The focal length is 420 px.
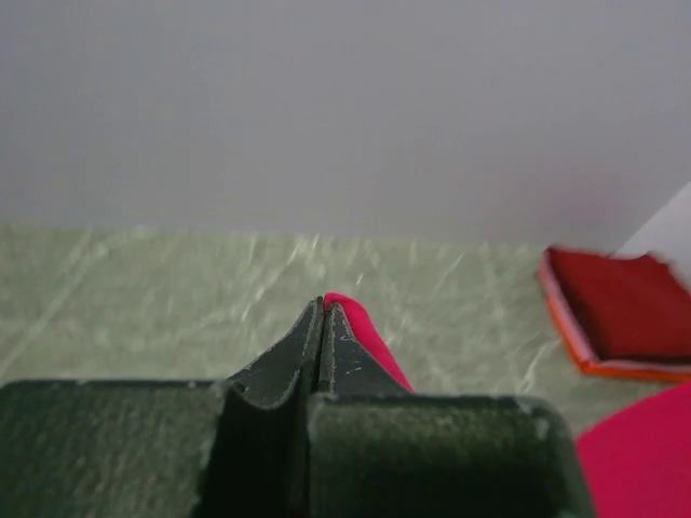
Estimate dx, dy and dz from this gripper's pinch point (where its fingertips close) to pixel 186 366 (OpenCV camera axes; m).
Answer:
(-0.182, 0.107, 0.352)

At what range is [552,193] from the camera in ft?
2.453

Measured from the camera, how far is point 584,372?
657 mm

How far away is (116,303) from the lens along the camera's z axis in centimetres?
53.1

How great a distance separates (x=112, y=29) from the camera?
1.412 ft

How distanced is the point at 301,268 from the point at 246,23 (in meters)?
0.336

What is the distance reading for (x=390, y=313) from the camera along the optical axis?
0.638 m

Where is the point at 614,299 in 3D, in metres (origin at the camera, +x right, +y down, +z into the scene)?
(0.434, 0.060, 0.670)

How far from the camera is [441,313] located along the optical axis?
0.666m

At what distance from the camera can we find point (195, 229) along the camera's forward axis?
647mm

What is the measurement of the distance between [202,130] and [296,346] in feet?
1.638

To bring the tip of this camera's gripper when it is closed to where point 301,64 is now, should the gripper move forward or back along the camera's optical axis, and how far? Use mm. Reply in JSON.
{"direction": "forward", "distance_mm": 344}

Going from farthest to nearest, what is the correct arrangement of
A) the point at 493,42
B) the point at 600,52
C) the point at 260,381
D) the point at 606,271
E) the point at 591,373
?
the point at 606,271, the point at 591,373, the point at 600,52, the point at 493,42, the point at 260,381

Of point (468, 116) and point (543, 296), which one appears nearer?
point (468, 116)

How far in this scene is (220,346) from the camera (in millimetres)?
529

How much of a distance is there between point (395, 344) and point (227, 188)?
12.96 inches

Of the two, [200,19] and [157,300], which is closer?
[200,19]

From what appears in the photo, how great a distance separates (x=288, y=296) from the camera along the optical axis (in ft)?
2.003

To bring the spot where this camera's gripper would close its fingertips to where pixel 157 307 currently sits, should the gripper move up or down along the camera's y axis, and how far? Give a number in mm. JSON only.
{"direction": "down", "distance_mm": 41}

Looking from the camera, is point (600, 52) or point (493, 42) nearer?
point (493, 42)

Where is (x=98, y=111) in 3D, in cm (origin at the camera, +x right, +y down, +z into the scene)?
(-28.7, -17.6, 49.0)

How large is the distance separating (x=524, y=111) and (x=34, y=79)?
61.2 cm

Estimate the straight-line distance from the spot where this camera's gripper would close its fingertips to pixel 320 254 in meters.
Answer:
0.536

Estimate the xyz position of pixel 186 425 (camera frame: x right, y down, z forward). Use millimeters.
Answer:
(-12, 12, 32)

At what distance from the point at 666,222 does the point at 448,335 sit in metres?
0.554

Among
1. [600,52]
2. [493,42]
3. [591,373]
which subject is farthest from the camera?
[591,373]

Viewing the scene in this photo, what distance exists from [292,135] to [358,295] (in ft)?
0.827
